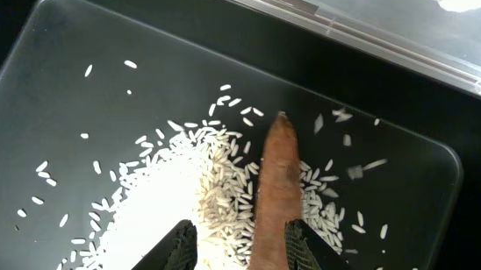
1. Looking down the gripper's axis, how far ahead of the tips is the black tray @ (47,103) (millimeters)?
73
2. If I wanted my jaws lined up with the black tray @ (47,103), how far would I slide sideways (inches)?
4.0 to the left
